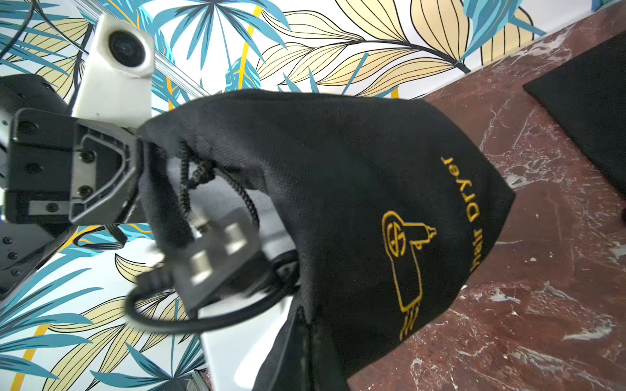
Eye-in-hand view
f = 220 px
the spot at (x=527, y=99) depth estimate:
33.6 centimeters
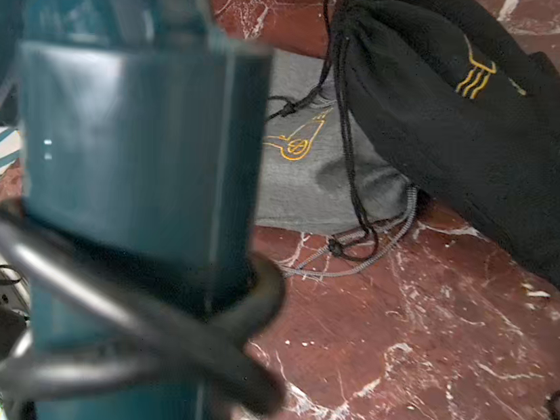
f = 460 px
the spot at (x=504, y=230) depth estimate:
38.9 centimeters
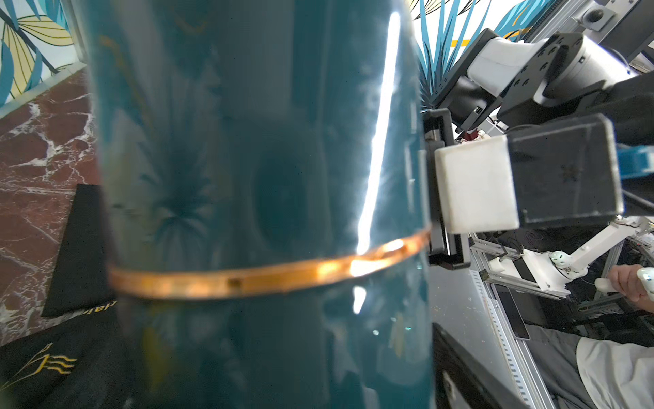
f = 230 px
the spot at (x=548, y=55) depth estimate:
18.4 centimeters
